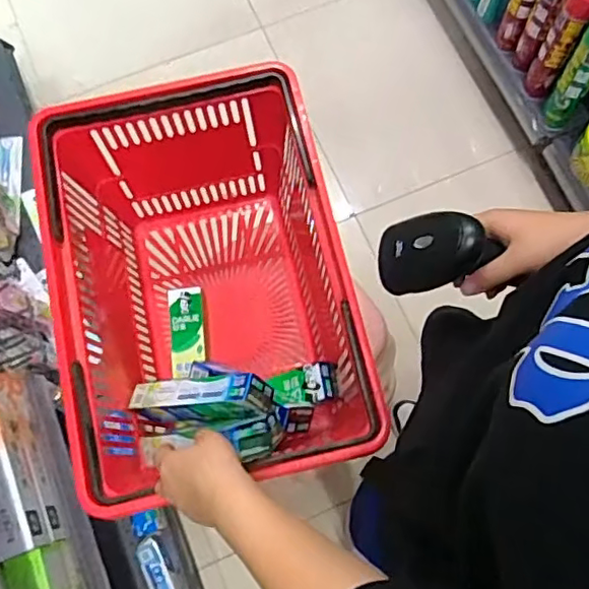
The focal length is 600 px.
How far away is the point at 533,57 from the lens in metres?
1.32

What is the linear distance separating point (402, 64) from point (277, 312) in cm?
121.6

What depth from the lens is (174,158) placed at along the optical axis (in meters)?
0.82

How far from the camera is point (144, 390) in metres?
0.74

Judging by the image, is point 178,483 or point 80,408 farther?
point 80,408

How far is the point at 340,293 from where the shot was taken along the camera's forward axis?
665 millimetres

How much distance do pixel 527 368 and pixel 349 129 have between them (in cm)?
180.0

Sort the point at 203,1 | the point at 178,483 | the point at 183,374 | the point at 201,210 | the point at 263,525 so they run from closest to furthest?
the point at 263,525, the point at 178,483, the point at 183,374, the point at 201,210, the point at 203,1

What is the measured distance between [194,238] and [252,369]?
0.741 feet

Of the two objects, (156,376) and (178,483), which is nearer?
(178,483)

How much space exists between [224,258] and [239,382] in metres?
0.32

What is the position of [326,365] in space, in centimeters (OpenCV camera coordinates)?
(3.9, 8.6, 72.7)

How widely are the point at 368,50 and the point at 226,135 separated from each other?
44.24 inches

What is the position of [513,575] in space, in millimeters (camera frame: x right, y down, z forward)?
(103, 133, 278)

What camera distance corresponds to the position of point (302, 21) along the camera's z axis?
5.414ft

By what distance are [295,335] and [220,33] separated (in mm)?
1347

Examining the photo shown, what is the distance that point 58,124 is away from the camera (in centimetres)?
72.6

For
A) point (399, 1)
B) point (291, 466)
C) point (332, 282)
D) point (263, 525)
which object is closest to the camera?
point (263, 525)

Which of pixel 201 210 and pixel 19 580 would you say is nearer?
pixel 19 580

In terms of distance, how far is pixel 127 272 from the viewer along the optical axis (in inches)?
34.29

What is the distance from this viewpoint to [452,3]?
152.0 centimetres

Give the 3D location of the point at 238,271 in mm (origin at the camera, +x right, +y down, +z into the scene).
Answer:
(-85, -34, 929)

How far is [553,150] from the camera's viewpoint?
1330 millimetres
